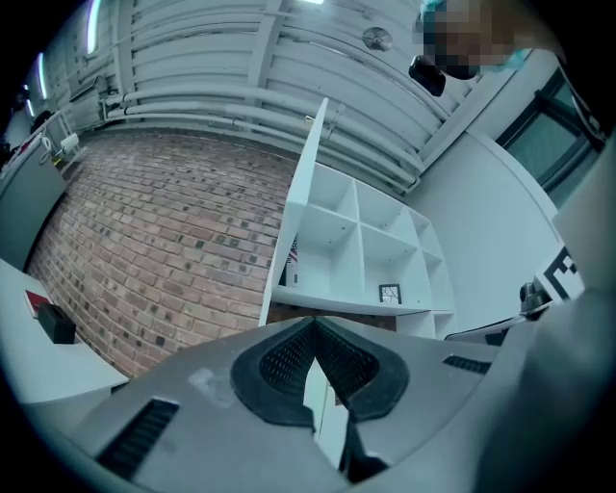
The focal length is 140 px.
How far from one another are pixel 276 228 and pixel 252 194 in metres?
0.288

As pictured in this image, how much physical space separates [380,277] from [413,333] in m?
0.348

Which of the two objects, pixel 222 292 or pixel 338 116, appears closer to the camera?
pixel 222 292

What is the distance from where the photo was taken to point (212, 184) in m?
0.756

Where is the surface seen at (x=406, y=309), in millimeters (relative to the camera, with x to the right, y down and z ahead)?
(373, 248, 485)

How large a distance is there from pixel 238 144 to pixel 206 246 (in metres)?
0.970

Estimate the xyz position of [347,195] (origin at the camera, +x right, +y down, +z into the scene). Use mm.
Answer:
(194, -268, 738)

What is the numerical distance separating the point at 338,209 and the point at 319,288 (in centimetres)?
46.6

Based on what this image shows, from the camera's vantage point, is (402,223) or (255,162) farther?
(255,162)

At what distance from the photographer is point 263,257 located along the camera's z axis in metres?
0.676

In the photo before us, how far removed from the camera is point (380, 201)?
82.5 centimetres

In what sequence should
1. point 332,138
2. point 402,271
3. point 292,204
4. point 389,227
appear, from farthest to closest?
1. point 332,138
2. point 389,227
3. point 402,271
4. point 292,204

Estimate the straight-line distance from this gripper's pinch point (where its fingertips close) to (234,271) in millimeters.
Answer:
605

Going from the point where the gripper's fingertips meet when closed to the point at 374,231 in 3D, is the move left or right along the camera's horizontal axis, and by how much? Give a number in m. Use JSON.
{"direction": "right", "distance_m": 0.267}

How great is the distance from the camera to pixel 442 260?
0.744m

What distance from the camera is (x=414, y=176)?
4.141ft

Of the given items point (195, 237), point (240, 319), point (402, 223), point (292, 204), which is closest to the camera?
point (292, 204)

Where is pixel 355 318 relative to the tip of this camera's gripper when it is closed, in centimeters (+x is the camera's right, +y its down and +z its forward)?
(22.1, 32.0, 58.2)

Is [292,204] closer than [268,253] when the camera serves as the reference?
Yes

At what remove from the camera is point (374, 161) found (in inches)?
45.94

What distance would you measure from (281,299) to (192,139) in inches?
59.24

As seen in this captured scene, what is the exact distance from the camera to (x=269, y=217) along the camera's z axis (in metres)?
0.791

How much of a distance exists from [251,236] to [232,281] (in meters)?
0.243

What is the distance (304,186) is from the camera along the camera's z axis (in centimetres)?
10.5

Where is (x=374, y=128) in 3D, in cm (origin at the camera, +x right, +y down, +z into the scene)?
(66.7, -124.1, 121.3)

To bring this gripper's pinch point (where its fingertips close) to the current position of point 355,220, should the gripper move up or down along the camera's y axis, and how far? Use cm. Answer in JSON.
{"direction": "up", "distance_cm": 15.6}

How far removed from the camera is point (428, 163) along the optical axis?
1.215 m
